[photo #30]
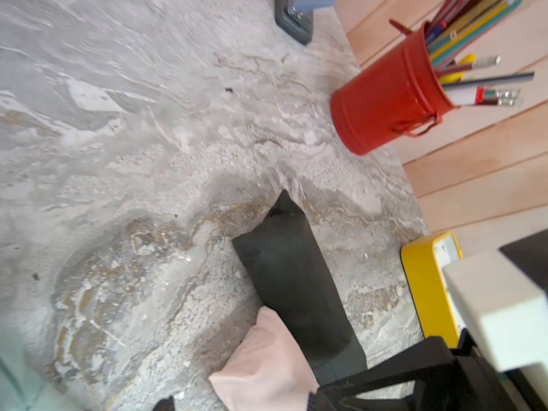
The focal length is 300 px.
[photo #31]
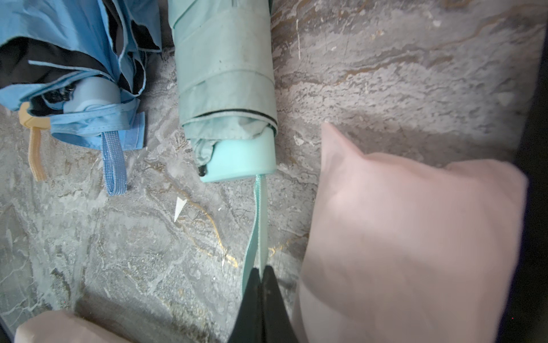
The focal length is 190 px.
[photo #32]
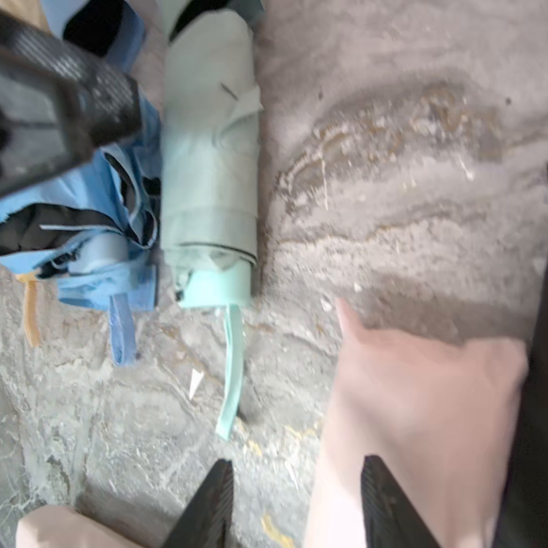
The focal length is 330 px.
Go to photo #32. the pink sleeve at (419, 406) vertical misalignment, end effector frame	0.002m up.
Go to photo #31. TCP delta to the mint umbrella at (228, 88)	0.018m to the left; 0.079m up; 0.036m forward.
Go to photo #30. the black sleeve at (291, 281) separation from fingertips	0.143m.
